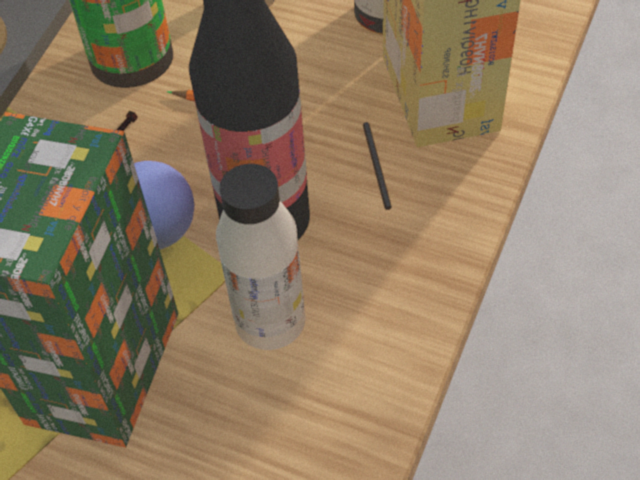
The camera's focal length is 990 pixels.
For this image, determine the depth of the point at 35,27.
29.6 inches from the camera.
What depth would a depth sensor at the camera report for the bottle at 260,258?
I'd say 20.5 inches.
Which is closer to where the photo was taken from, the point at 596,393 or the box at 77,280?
The box at 77,280 is closer to the camera.
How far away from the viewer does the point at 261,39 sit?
Looks like 20.1 inches.
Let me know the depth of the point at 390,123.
The depth is 27.5 inches.
